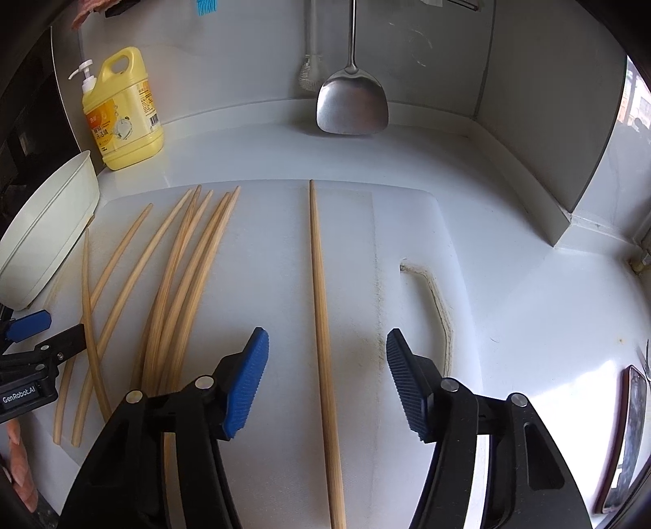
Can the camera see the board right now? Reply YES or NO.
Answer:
YES.
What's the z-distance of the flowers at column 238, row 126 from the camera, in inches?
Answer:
Flowers not found.
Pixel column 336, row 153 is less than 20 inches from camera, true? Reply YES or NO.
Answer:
YES.
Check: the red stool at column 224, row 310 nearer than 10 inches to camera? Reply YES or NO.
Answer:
Not in frame.
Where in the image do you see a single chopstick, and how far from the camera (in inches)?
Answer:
column 322, row 309, 5.4 inches
